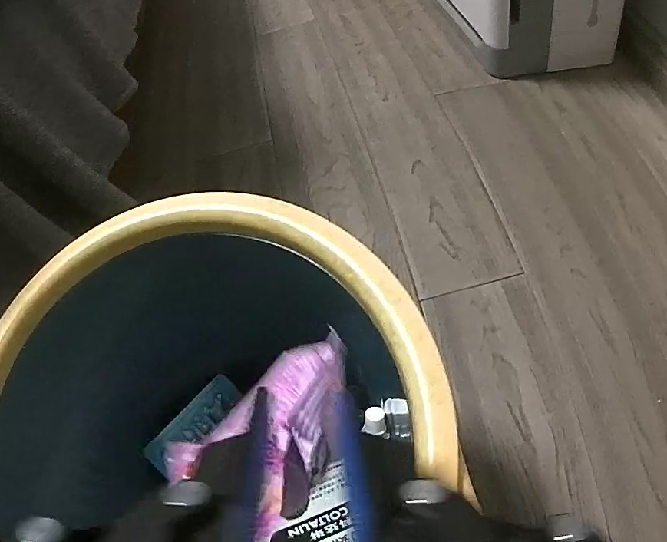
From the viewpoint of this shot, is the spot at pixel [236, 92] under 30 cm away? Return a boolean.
false

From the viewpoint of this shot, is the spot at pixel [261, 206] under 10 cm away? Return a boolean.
false

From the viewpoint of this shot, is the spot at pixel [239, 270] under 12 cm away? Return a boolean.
false

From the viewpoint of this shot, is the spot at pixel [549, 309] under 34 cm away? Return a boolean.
false

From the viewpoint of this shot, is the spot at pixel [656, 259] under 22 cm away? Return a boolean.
false

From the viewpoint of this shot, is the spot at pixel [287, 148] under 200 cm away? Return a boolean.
true

